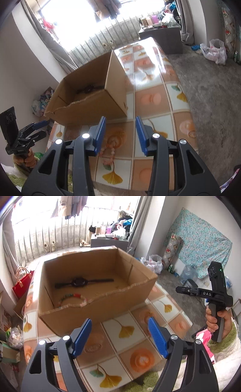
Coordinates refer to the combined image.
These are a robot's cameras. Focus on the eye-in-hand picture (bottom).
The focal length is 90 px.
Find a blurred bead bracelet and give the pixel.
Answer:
(72, 297)

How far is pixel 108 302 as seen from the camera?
0.580 ft

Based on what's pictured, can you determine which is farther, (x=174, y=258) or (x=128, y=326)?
(x=174, y=258)

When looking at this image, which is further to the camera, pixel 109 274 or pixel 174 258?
pixel 174 258

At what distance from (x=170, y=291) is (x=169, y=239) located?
1.016 meters

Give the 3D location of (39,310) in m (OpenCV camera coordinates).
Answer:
(-0.128, 0.024, 0.108)

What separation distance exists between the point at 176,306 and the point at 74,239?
2.209 m

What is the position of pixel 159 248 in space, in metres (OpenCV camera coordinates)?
(0.798, -0.929, 1.526)

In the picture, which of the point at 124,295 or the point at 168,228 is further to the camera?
the point at 168,228

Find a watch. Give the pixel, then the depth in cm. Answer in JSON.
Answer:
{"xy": [78, 282], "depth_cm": 29.6}

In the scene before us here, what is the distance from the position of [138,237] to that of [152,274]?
5.179 ft

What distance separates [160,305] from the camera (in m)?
0.312

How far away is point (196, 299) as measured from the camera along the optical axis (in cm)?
122.3

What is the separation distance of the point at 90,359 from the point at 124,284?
27.5 centimetres

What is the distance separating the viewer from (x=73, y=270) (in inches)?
11.16

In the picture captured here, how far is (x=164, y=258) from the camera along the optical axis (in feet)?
5.032

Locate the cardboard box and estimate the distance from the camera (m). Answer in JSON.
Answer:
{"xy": [120, 301], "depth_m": 0.204}

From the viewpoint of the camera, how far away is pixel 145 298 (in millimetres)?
290

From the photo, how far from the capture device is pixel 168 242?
141.1 centimetres

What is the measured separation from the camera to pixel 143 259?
147.9 cm
